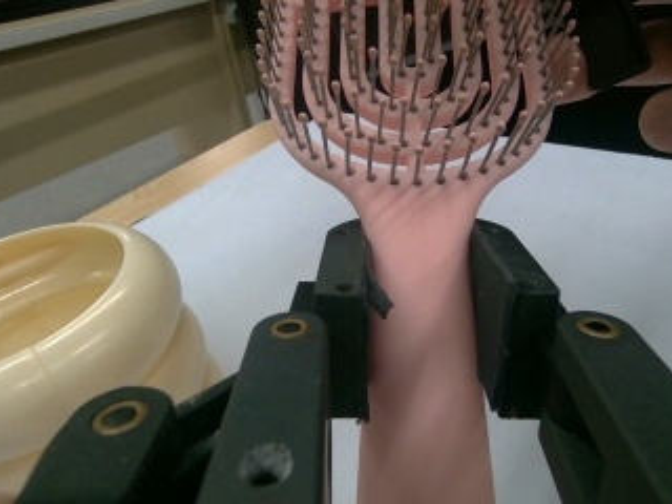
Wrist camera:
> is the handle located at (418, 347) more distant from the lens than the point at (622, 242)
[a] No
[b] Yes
[a]
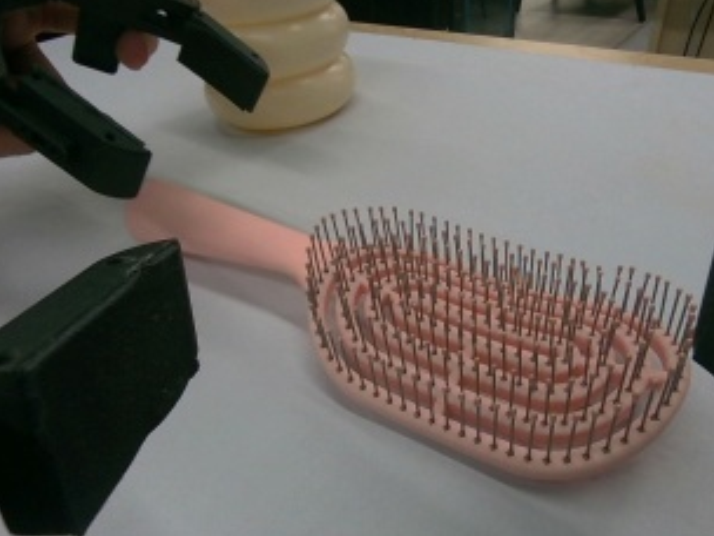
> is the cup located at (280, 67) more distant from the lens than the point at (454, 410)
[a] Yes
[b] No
[a]
